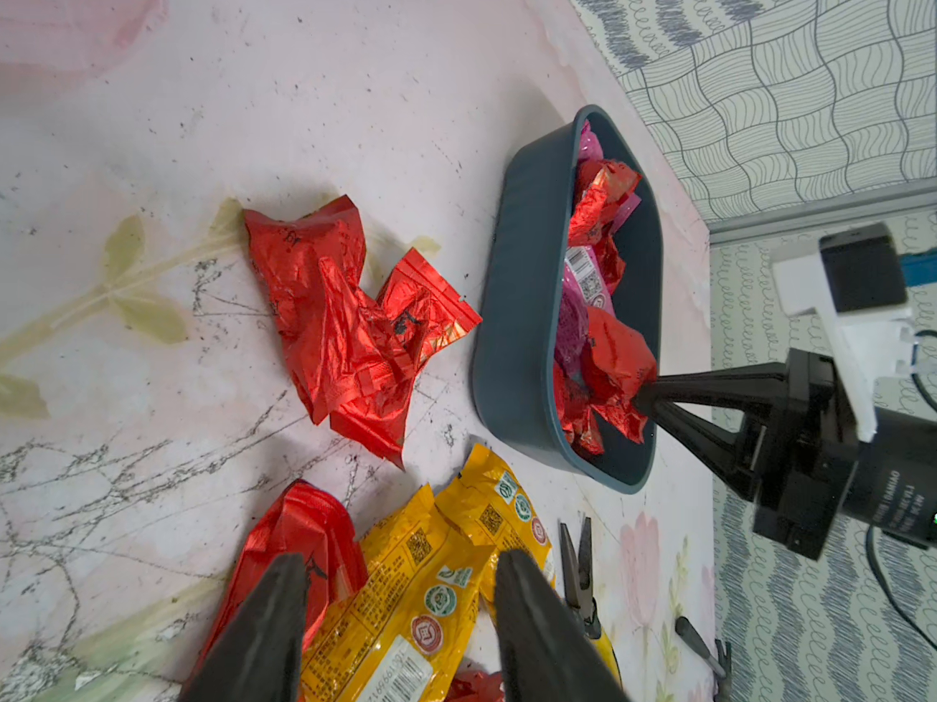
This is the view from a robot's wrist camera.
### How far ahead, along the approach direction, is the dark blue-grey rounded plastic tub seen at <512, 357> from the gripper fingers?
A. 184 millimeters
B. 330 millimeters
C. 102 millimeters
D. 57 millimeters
A.

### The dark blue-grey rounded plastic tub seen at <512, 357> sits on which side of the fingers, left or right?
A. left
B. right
B.

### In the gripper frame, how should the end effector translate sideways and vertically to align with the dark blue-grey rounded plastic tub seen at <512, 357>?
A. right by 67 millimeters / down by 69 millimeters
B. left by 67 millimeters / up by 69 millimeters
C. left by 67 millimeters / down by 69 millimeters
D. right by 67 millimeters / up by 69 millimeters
A.

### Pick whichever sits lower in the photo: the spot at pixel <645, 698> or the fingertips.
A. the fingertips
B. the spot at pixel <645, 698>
B.

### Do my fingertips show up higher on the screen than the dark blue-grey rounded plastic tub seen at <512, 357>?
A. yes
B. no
B.

